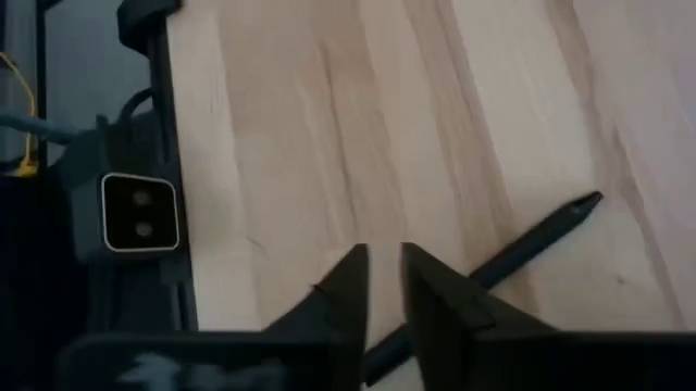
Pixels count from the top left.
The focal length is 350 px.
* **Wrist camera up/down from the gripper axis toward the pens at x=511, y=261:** down
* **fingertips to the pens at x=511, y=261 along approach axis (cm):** 3.4
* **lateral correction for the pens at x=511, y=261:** right
